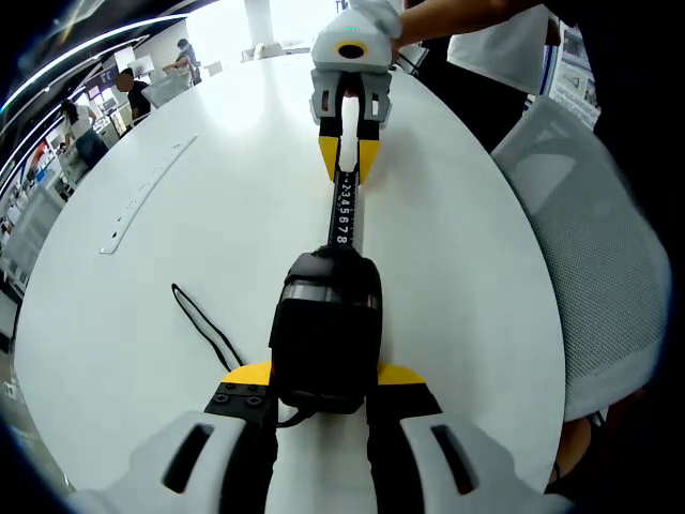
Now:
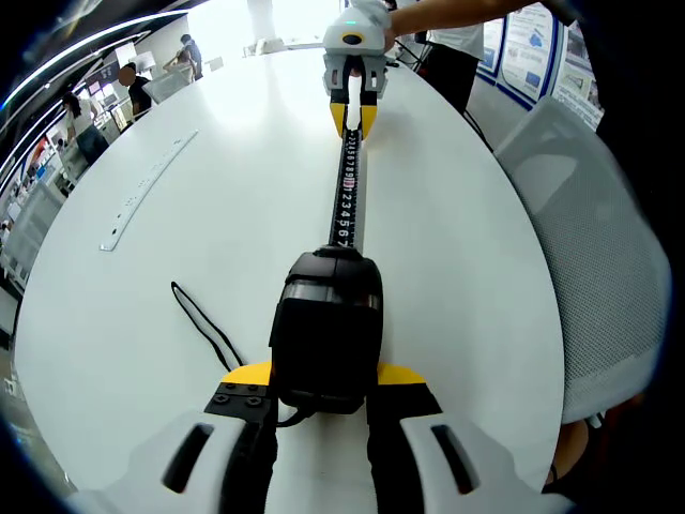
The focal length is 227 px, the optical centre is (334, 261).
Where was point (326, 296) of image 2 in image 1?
[325, 296]
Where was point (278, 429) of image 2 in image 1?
[279, 430]
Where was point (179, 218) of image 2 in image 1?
[179, 222]
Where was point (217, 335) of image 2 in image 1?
[217, 336]
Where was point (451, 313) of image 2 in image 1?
[449, 313]
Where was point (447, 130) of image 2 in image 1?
[445, 132]
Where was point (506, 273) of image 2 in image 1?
[504, 273]
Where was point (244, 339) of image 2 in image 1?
[244, 340]
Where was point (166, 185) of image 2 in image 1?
[166, 189]
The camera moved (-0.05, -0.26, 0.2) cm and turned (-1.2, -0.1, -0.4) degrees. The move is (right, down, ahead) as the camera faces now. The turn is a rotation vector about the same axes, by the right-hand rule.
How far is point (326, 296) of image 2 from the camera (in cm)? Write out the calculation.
In image 1: (325, 296)
Lens distortion: small
With the camera's turn undone = (325, 296) rotated by (1.2, 0.1, 0.4) degrees = (325, 291)
Parallax in y = 291 - 296 = -5 px, too small to triangulate
Depth ≈ 8.3 cm
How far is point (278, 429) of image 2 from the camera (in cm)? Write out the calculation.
In image 1: (279, 430)
Lens distortion: too large to triangulate
Depth ≈ 12.1 cm
